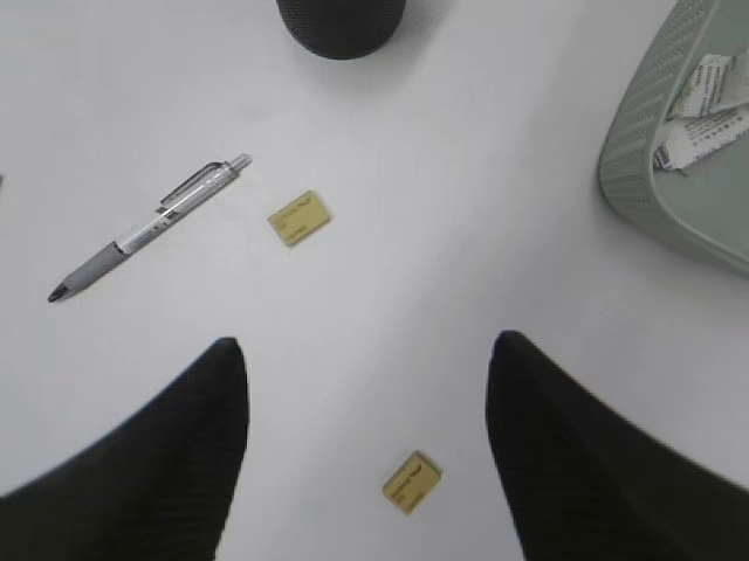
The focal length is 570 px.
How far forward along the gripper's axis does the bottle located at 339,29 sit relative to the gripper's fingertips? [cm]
It's 23.8 centimeters.
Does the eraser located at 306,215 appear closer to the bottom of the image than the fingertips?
No.
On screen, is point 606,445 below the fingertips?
Yes.
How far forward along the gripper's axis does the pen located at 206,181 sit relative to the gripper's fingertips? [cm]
It's 23.7 centimeters.
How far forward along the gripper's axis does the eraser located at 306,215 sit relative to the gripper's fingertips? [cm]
It's 22.7 centimeters.
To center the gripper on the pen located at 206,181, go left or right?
Should be left.
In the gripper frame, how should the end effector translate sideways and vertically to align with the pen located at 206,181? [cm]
In the tool frame, pointing the fingers straight at the pen located at 206,181 calls for a shift of 9.4 centimeters to the left and 2.7 centimeters down.
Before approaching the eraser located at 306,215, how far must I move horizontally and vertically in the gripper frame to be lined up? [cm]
The alignment correction needed for the eraser located at 306,215 in the end effector's frame is 3.5 centimeters to the left and 4.6 centimeters down.
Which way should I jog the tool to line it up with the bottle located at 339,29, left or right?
The bottle located at 339,29? left.
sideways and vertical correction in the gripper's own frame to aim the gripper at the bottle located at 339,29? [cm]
The gripper should go 1.2 centimeters to the left and 5.7 centimeters up.
